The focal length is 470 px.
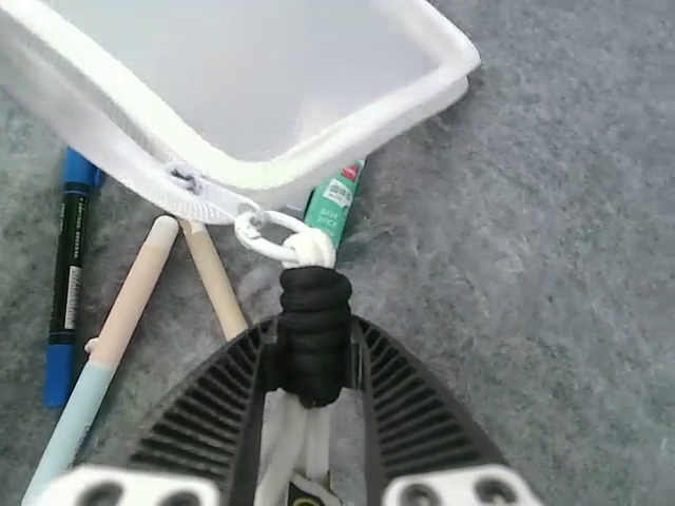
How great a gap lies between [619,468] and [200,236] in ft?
0.728

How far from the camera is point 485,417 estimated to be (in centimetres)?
21.9

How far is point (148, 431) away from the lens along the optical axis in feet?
0.279

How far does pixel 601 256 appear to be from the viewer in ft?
0.839

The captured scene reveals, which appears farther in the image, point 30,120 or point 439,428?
point 30,120

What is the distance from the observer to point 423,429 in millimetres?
90

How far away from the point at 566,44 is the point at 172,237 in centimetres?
26.8

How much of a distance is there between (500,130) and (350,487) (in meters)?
0.204

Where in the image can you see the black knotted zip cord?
(312, 305)

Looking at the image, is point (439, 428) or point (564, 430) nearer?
point (439, 428)

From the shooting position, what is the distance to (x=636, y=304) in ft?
0.816

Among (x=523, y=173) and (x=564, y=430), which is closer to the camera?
(x=564, y=430)

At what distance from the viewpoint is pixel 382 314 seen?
22.9 cm

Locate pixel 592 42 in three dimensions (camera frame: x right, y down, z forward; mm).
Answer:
(158, -136, 308)

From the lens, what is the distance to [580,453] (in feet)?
0.718

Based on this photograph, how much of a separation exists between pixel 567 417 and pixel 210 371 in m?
0.187

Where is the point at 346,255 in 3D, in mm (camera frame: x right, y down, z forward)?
(-1, 1, 237)

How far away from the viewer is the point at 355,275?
235 millimetres

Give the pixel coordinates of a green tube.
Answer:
(334,207)
